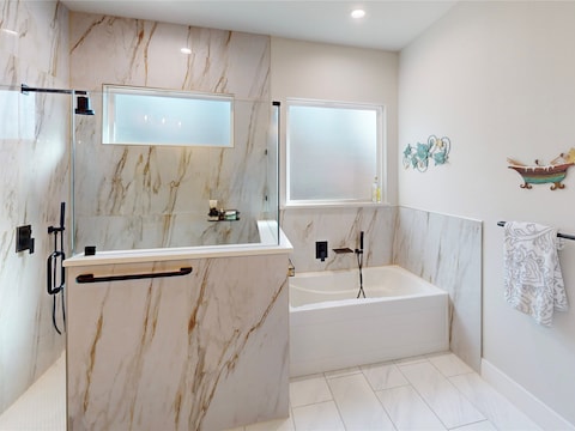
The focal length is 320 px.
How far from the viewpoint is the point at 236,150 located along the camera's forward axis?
275 cm

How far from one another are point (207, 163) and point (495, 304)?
239 centimetres

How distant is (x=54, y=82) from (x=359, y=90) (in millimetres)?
2640

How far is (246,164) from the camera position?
2.70m

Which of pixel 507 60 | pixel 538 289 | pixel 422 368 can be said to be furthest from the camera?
pixel 422 368

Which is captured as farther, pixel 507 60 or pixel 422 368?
pixel 422 368

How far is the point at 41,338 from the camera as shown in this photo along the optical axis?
92.6 inches

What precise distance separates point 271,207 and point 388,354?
1459 millimetres

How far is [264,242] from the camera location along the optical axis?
6.42 feet

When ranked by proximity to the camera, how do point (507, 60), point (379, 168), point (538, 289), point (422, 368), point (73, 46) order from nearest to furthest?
1. point (538, 289)
2. point (507, 60)
3. point (422, 368)
4. point (73, 46)
5. point (379, 168)

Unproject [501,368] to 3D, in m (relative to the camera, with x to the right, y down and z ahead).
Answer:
(1.43, 1.02, 2.07)

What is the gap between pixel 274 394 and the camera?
6.15ft

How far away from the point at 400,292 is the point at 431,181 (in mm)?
1127

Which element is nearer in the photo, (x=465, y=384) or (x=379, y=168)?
(x=465, y=384)

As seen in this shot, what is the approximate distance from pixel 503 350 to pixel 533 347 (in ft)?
0.80

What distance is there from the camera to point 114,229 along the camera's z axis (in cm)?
202

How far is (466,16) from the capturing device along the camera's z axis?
7.60 ft

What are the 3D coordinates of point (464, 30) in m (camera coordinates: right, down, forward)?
(1.34, -1.40, 2.35)

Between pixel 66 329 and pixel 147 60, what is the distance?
229 cm

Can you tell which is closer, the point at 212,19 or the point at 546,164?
the point at 546,164

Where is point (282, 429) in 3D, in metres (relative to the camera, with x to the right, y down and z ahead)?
(-0.03, 1.21, 1.82)

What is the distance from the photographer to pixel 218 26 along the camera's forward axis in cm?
294

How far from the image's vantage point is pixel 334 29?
114 inches
